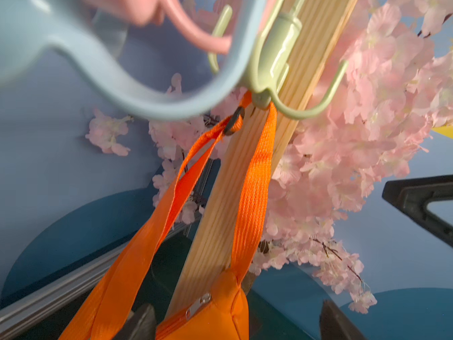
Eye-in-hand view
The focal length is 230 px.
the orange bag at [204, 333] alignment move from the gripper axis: 3.5 centimeters left, 15.9 centimeters down
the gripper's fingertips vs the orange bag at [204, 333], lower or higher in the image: higher
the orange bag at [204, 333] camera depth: 23.8 centimeters
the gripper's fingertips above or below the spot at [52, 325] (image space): above
